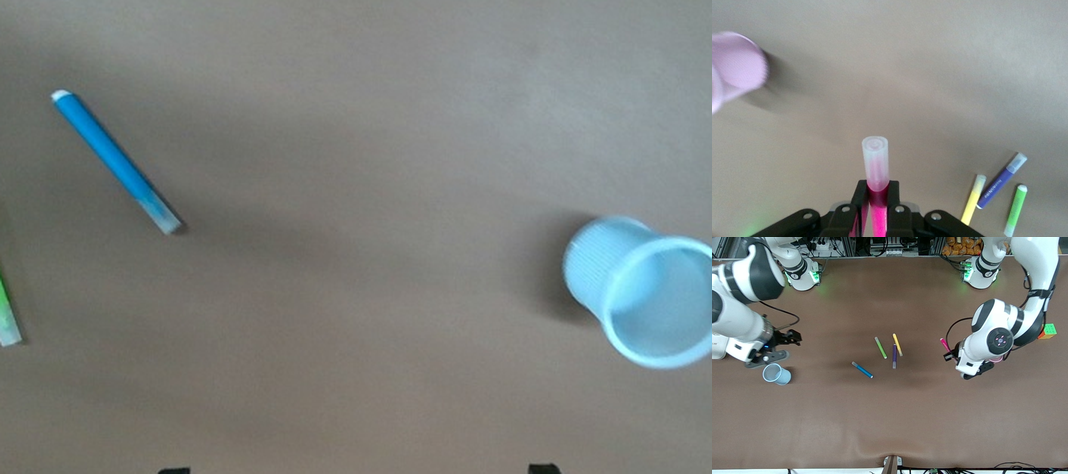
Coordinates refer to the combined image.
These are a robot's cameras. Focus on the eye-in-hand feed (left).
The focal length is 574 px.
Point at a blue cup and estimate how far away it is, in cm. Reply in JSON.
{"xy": [653, 296], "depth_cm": 46.5}
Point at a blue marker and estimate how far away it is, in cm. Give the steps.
Pixel: (117, 162)
Endpoints: (57, 91), (176, 231)
Size in the image = √((176 − 57)² + (231 − 91)²) = 184 px
Actual size ≈ 13.4 cm
Distance = focal length × actual size / size in the image = 574 × 13.4 / 184 = 41.8 cm
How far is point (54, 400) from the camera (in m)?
0.512
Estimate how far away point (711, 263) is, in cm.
38.3
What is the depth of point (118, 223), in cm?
46.6
